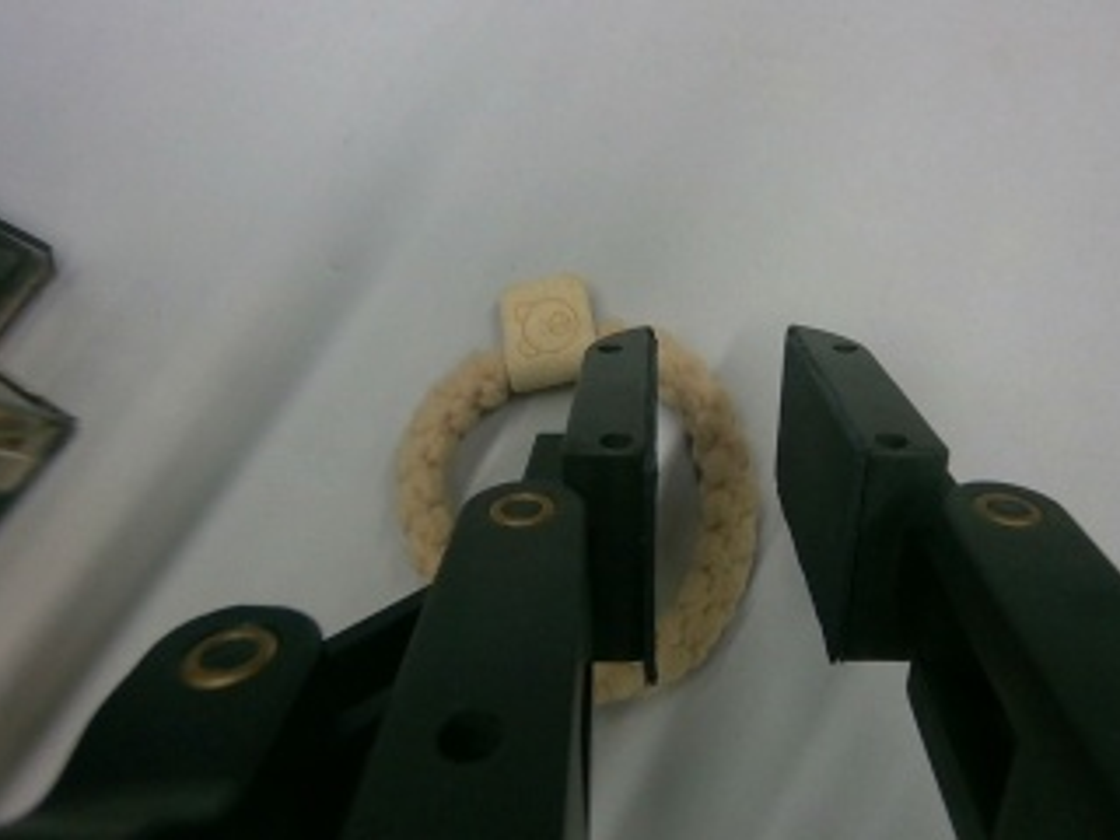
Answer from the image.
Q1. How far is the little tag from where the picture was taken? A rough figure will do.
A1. 5 inches

